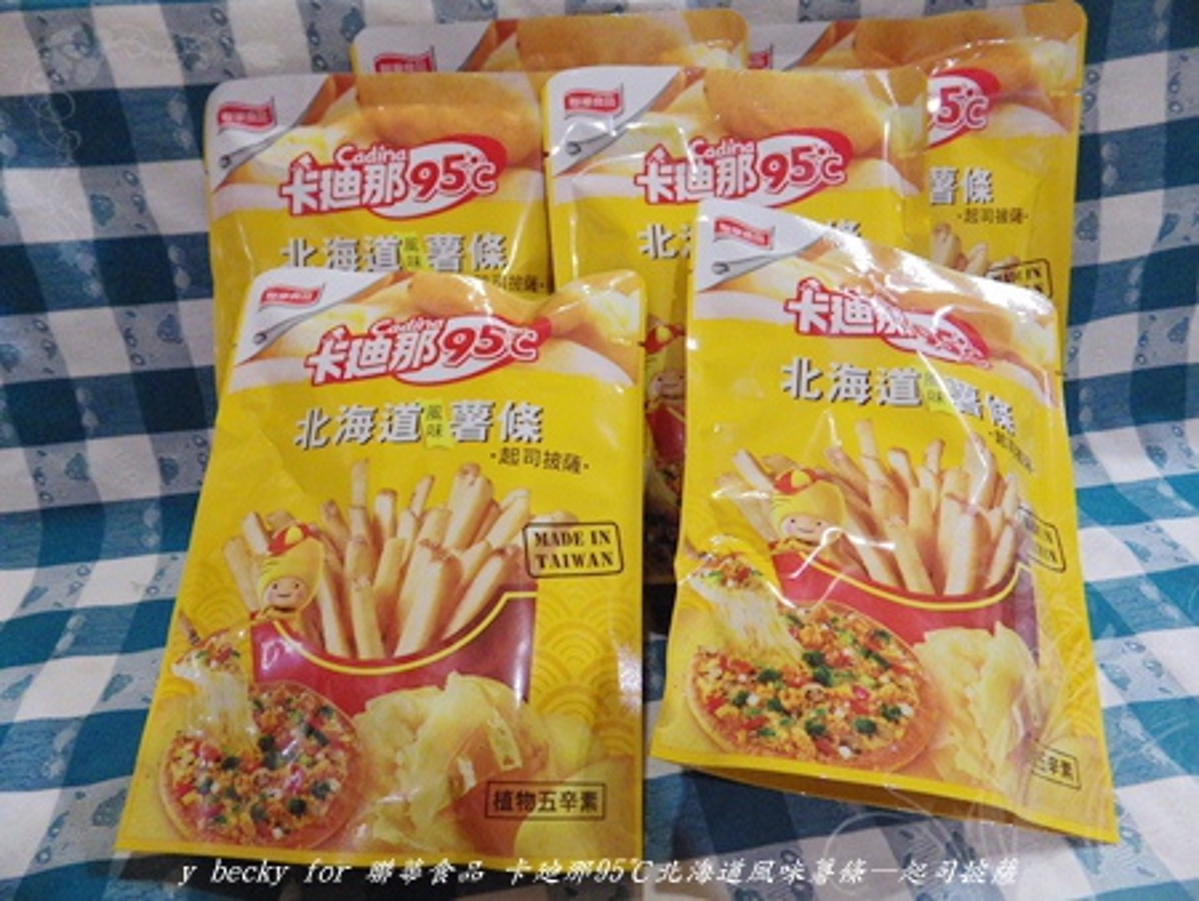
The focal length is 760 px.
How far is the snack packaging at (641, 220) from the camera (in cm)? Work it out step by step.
Edges: (661, 66), (661, 579)
Real span ≈ 17.0 cm
Apparent span = 579 - 66 = 513 px
Depth = focal length × real span / apparent span = 760 × 17.0 / 513 = 25.2 cm
